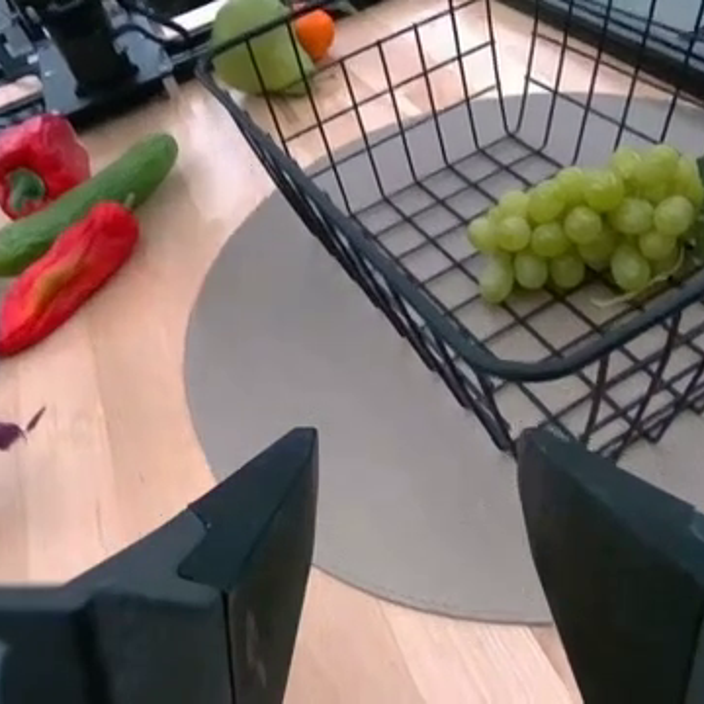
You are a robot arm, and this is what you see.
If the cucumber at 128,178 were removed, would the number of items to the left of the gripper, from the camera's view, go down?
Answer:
yes
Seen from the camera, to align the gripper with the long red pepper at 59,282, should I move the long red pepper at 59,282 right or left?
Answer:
right
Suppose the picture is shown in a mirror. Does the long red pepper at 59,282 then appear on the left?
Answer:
no
